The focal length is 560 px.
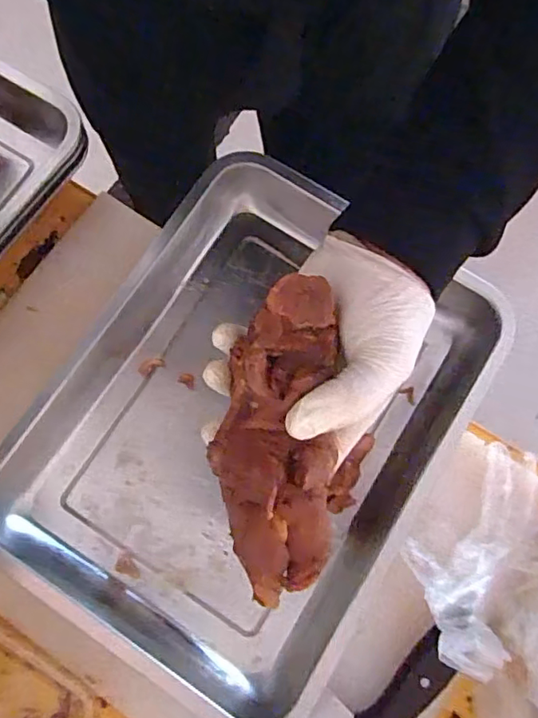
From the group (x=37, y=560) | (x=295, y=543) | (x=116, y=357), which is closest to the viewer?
(x=295, y=543)

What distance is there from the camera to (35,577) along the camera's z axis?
1.333ft

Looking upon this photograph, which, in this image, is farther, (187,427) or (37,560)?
(187,427)

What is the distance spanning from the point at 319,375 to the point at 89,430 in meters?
0.257

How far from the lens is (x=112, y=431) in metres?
0.467

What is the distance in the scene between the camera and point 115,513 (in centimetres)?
45.0

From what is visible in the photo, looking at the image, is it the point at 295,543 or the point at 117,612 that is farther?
the point at 117,612

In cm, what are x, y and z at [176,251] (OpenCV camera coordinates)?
(-8.1, -9.3, 47.7)

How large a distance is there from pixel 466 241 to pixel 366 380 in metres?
0.110

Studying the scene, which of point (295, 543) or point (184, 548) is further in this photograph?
point (184, 548)

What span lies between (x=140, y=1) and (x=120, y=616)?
492mm

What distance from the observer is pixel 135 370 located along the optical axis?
1.575 feet

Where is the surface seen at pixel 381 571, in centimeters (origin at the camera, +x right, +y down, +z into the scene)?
(8.1, 15.6, 41.6)

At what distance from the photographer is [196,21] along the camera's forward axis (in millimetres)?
462

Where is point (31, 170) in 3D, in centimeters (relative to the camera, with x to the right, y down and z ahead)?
(-22.8, -18.0, 51.8)

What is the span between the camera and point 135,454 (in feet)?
1.518

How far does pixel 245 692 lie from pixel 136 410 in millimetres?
232

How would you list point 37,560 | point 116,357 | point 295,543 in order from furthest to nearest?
point 116,357 > point 37,560 > point 295,543

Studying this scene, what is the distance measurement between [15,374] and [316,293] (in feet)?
1.018

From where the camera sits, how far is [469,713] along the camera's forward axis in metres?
0.449

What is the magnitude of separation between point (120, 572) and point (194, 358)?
0.186m

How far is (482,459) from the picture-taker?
489 millimetres

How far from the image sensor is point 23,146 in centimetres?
51.6
